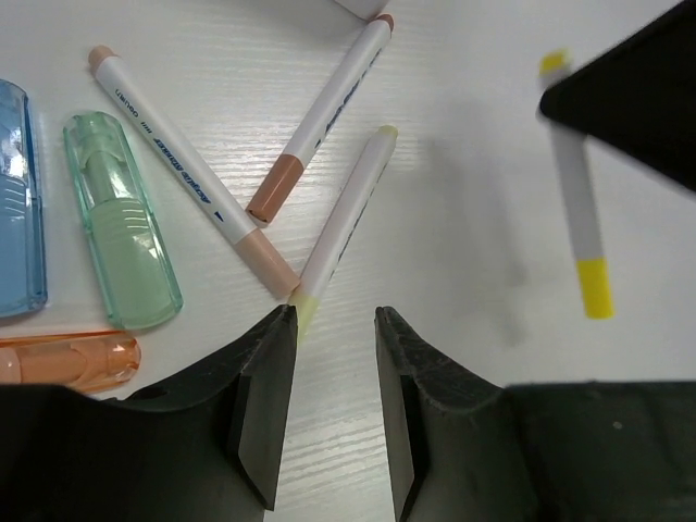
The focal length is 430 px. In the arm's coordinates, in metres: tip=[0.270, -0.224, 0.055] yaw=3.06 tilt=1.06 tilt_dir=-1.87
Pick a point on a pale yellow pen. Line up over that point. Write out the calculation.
Pale yellow pen: at (343, 218)
Spot straight below the gripper: (306, 315)
Error right in the picture ~ 0.016 m
Error up in the picture ~ 0.044 m
Picture right, in the arm's axes = (cos(yaw), sin(yaw)) = (cos(3.06), sin(3.06)) = (-0.997, 0.082)
Picture up, in the arm's axes = (-sin(yaw), cos(yaw)) = (-0.082, -0.997)
Move = error right * picture right + error up * picture up = 0.016 * (-0.997, 0.082) + 0.044 * (-0.082, -0.997) = (-0.020, -0.043) m
New position = tip + move = (0.270, -0.224) + (-0.020, -0.043) = (0.250, -0.267) m
Distance to move = sqrt((-0.020)**2 + (-0.043)**2) = 0.047 m
Lined up before the move (within 0.02 m)? 0.047 >= 0.02, so no
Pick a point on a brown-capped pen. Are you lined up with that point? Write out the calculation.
Brown-capped pen: at (322, 115)
Spot straight below the gripper: (306, 315)
Error right in the picture ~ 0.006 m
Error up in the picture ~ 0.091 m
Picture right, in the arm's axes = (cos(yaw), sin(yaw)) = (cos(3.06), sin(3.06)) = (-0.997, 0.082)
Picture up, in the arm's axes = (-sin(yaw), cos(yaw)) = (-0.082, -0.997)
Move = error right * picture right + error up * picture up = 0.006 * (-0.997, 0.082) + 0.091 * (-0.082, -0.997) = (-0.013, -0.090) m
New position = tip + move = (0.270, -0.224) + (-0.013, -0.090) = (0.257, -0.314) m
Distance to move = sqrt((-0.013)**2 + (-0.090)**2) = 0.091 m
Lined up (within 0.02 m)? 0.091 >= 0.02, so no
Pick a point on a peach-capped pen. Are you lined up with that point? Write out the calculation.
Peach-capped pen: at (186, 174)
Spot straight below the gripper: (306, 315)
Error right in the picture ~ -0.051 m
Error up in the picture ~ 0.057 m
Picture right, in the arm's axes = (cos(yaw), sin(yaw)) = (cos(3.06), sin(3.06)) = (-0.997, 0.082)
Picture up, in the arm's axes = (-sin(yaw), cos(yaw)) = (-0.082, -0.997)
Move = error right * picture right + error up * picture up = -0.051 * (-0.997, 0.082) + 0.057 * (-0.082, -0.997) = (0.046, -0.061) m
New position = tip + move = (0.270, -0.224) + (0.046, -0.061) = (0.316, -0.285) m
Distance to move = sqrt(0.046**2 + (-0.061)**2) = 0.076 m
Lined up (within 0.02 m)? 0.076 >= 0.02, so no
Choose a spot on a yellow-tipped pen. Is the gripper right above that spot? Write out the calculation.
Yellow-tipped pen: at (576, 218)
Spot straight below the gripper: (306, 315)
Error right in the picture ~ 0.116 m
Error up in the picture ~ 0.044 m
Picture right, in the arm's axes = (cos(yaw), sin(yaw)) = (cos(3.06), sin(3.06)) = (-0.997, 0.082)
Picture up, in the arm's axes = (-sin(yaw), cos(yaw)) = (-0.082, -0.997)
Move = error right * picture right + error up * picture up = 0.116 * (-0.997, 0.082) + 0.044 * (-0.082, -0.997) = (-0.119, -0.034) m
New position = tip + move = (0.270, -0.224) + (-0.119, -0.034) = (0.151, -0.258) m
Distance to move = sqrt((-0.119)**2 + (-0.034)**2) = 0.124 m
Lined up (within 0.02 m)? 0.124 >= 0.02, so no
